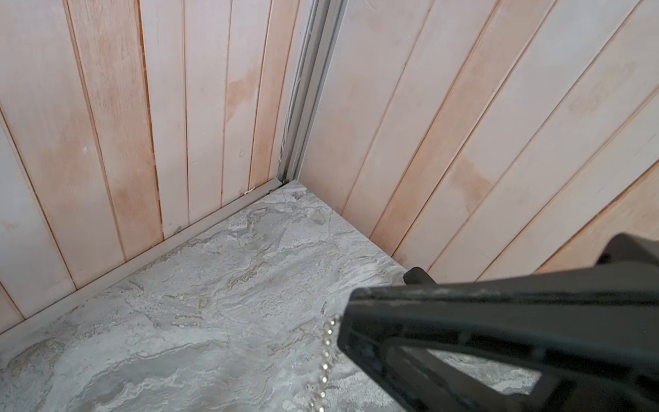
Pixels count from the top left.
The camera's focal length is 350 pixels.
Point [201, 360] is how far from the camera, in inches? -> 15.9
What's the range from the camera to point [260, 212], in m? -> 0.607
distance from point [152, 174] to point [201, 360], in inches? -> 8.9
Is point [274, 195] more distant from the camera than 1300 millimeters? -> no
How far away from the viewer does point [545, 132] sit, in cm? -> 47.8
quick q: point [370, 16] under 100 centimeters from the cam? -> yes
